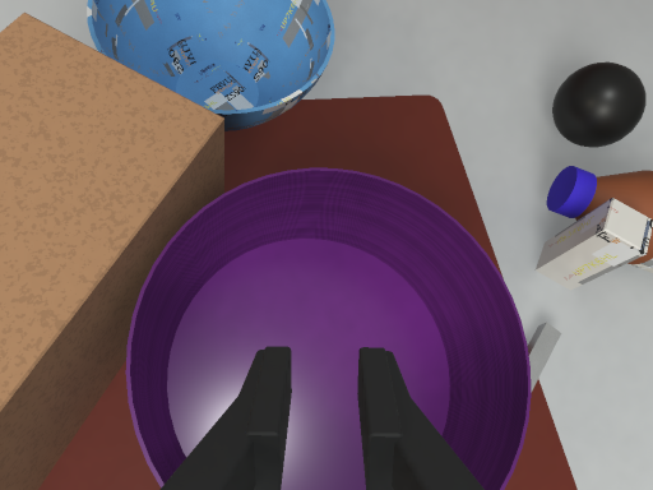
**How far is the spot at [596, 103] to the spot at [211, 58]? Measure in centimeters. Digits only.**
25.2

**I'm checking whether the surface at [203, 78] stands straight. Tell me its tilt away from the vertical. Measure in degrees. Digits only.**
90

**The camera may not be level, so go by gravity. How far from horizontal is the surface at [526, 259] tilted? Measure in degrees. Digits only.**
0

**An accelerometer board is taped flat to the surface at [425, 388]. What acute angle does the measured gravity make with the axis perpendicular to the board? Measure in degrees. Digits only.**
0

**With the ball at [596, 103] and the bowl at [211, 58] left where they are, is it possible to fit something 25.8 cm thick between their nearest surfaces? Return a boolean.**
False

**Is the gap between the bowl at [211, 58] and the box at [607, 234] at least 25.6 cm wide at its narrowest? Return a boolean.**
False

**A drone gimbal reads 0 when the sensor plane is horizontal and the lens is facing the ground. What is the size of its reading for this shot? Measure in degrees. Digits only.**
26

